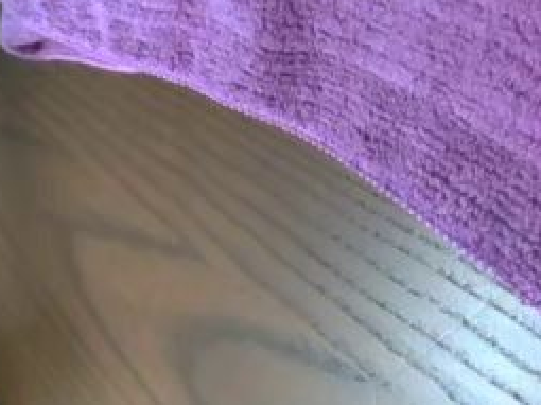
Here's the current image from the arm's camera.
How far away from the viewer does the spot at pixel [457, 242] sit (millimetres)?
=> about 167 mm
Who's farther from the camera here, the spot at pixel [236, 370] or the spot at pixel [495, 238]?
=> the spot at pixel [236, 370]
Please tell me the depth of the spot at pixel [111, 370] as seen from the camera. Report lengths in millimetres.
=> about 303 mm
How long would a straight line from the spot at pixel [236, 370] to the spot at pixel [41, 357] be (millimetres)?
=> about 160 mm
